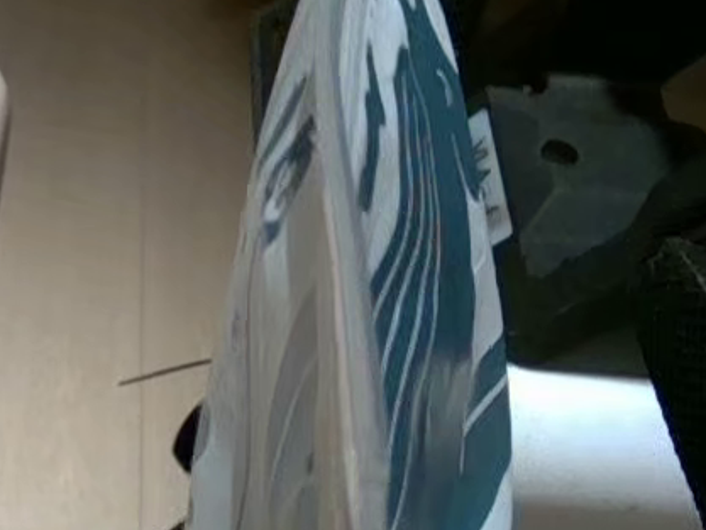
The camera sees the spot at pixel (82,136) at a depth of 56.0 in.
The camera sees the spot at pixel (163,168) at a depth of 56.6 in.
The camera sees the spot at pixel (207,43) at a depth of 64.1 in.
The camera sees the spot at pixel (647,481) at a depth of 9.1 in.
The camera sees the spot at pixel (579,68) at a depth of 11.0 in.
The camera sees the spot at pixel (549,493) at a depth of 9.0 in.
